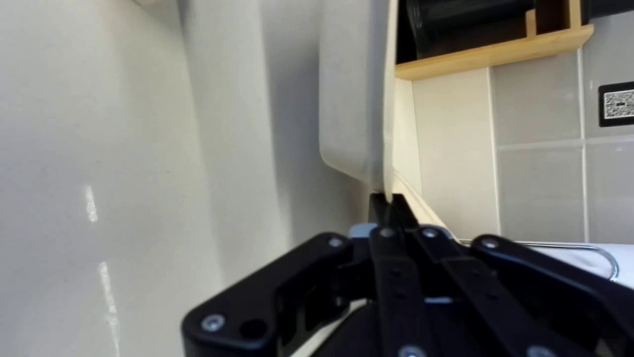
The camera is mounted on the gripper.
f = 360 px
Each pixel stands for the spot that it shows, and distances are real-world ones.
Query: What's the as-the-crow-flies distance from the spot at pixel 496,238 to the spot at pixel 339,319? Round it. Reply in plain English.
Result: Around 2in, point to point.
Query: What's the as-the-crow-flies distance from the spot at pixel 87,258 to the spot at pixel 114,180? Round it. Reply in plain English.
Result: Around 1in, point to point.
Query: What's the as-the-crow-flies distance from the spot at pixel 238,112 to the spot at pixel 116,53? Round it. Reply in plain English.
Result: Around 3in, point to point.
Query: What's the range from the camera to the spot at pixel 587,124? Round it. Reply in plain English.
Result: The depth is 18in.
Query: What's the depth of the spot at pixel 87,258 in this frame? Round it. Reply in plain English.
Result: The spot at pixel 87,258 sits about 5in away.
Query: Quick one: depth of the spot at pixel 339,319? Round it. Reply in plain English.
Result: 5in.
